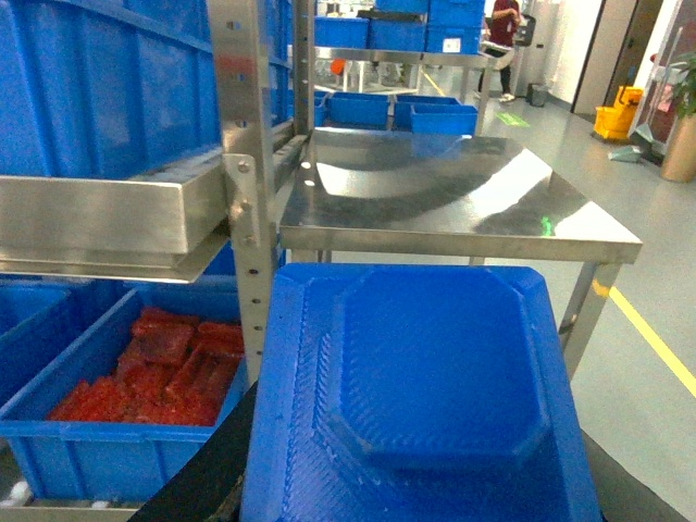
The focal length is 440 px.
Question: Could you work out the distance between pixel column 405, row 293 and pixel column 589, row 266? Answer in inches.
Answer: Roughly 30.0 in in a straight line.

Question: Distance of pixel column 405, row 293 from the lens? Answer in inches.
Answer: Around 2.7 in.

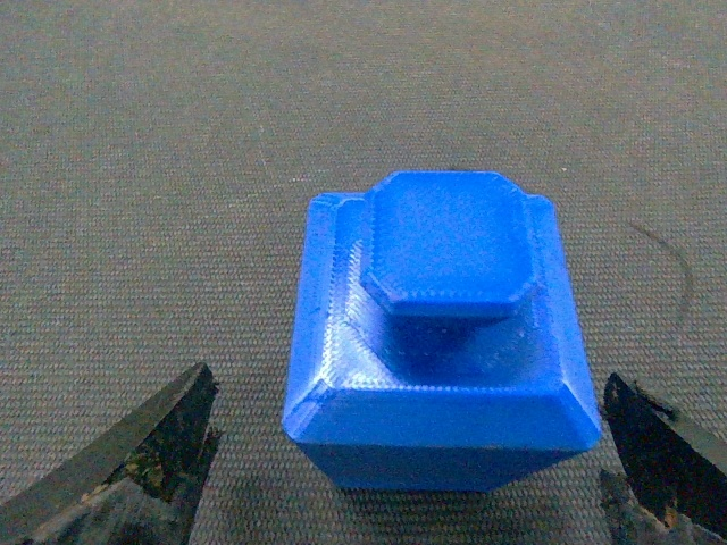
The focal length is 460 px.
Question: Could you work out the distance between pixel column 116, row 41 and pixel column 344, row 452? Answer in inches.
Answer: Roughly 10.2 in in a straight line.

Question: Distance of pixel column 99, row 520 from the lens? Answer in inches.
Answer: Around 2.5 in.

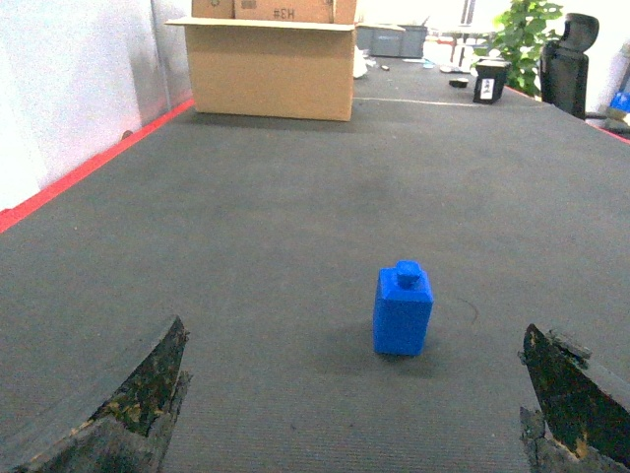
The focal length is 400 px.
Question: Could you work out the distance between pixel column 199, row 275 and pixel column 110, row 38? Answer in inches.
Answer: Roughly 28.3 in in a straight line.

Question: Distance of pixel column 202, row 32 from the lens? Answer in inches.
Answer: Around 41.4 in.

